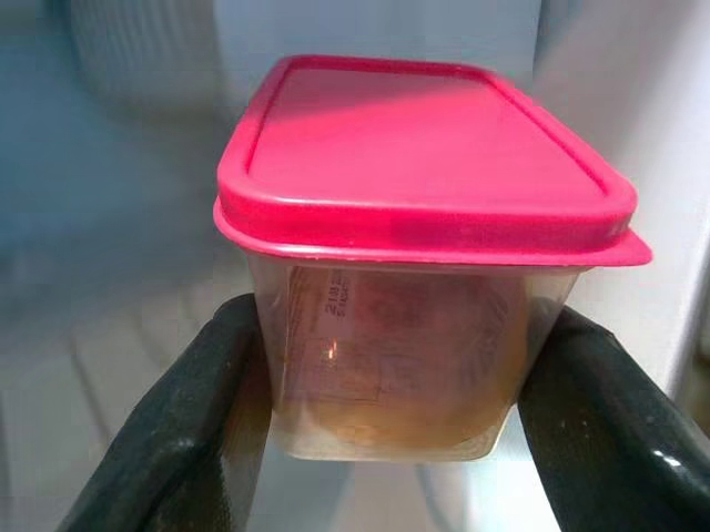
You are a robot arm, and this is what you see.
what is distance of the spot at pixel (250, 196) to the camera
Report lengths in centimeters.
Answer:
5.9 centimeters
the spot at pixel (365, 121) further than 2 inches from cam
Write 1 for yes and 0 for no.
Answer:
1
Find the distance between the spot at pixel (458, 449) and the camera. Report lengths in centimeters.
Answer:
9.9 centimeters
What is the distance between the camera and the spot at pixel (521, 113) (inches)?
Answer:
3.9 inches
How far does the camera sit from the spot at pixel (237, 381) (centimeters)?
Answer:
6.7 centimeters
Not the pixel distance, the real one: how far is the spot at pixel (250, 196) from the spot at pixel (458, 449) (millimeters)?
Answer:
73 millimeters
